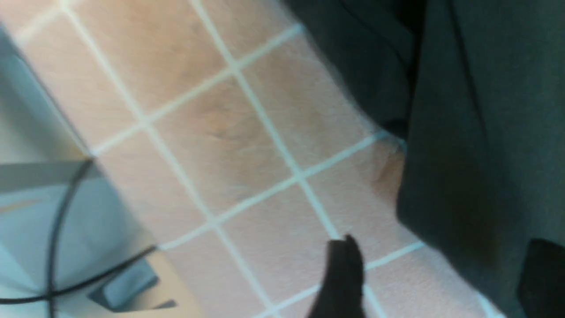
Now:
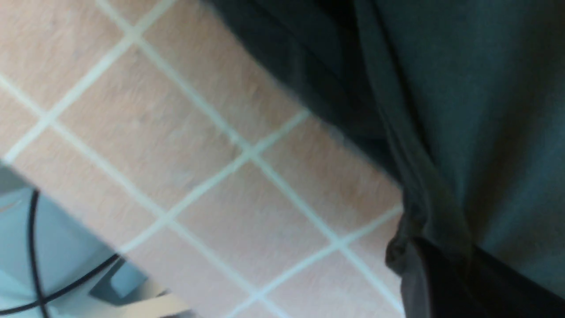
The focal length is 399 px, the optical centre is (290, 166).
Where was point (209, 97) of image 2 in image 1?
[278, 126]
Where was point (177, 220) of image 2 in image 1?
[222, 226]
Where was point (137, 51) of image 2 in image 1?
[233, 81]
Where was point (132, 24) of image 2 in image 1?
[236, 59]
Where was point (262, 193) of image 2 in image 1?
[301, 214]
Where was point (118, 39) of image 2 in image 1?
[220, 69]
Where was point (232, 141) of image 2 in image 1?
[287, 164]
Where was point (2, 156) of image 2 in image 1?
[93, 147]
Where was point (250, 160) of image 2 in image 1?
[297, 183]
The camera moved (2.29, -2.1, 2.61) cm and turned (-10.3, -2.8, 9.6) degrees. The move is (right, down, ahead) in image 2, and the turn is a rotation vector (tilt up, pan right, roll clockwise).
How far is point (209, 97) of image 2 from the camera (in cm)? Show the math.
In image 1: (278, 126)
Lens distortion: small
With the camera's turn undone = (278, 126) rotated by (10.3, 2.8, -9.6) degrees = (285, 53)
Parallax in x = 285 - 209 = 76 px
Pixels from centre = 285 - 290 = -5 px
Depth = (focal length × move right - pixels from centre × move ahead) / parallax = (399 × 2.29 - (-5) × 2.61) / 76 = (913.71 - (-13.05)) / 76 = 926.76 / 76 = 12.2 cm
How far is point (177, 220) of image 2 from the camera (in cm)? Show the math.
In image 1: (222, 226)
Lens distortion: small
With the camera's turn undone = (222, 226) rotated by (10.3, 2.8, -9.6) degrees = (247, 163)
Parallax in x = 247 - 177 = 70 px
Pixels from centre = 247 - 290 = -43 px
Depth = (focal length × move right - pixels from centre × move ahead) / parallax = (399 × 2.29 - (-43) × 2.61) / 70 = (913.71 - (-112.23)) / 70 = 1025.94 / 70 = 14.7 cm
